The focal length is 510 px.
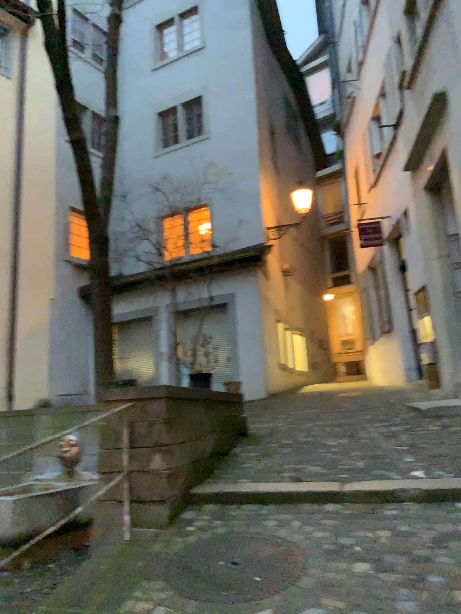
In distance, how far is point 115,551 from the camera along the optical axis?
2846mm

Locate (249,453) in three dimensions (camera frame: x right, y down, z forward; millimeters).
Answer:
(176, 1332, 4438)

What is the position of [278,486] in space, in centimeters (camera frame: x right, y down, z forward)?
(33, 127, 346)

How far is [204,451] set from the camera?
385 centimetres

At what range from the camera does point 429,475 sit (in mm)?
3426

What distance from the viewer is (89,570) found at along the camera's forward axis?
2.67m

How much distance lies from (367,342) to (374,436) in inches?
58.7

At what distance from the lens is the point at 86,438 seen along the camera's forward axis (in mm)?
3400

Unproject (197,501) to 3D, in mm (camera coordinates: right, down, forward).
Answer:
(-222, 1370, 3475)

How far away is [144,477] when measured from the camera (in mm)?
3416

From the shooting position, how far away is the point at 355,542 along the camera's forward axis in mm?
2713

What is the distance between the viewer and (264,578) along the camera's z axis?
2436mm

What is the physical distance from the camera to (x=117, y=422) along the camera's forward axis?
3.37 metres

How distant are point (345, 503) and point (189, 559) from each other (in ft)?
3.56
